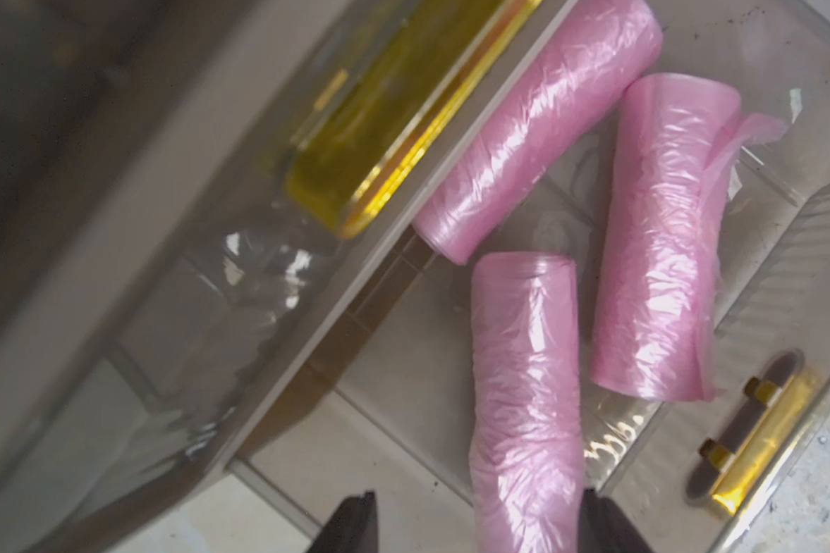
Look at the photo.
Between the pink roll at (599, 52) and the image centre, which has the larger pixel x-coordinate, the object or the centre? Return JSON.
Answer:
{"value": "the object"}
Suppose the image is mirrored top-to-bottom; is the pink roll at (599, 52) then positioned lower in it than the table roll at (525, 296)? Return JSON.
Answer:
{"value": "yes"}
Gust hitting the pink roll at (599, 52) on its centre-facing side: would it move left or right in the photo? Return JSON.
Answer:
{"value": "right"}
